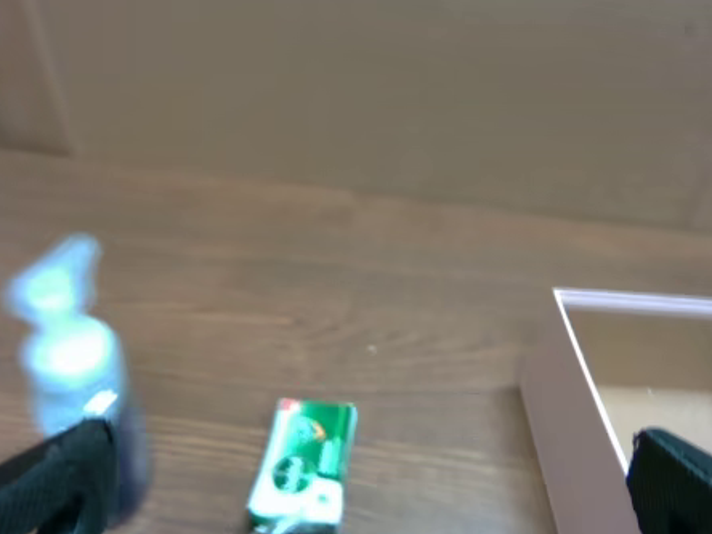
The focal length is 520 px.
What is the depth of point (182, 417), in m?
0.377
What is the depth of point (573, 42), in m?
0.549
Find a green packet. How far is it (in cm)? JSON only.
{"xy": [297, 499], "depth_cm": 30.7}
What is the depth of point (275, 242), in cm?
56.4
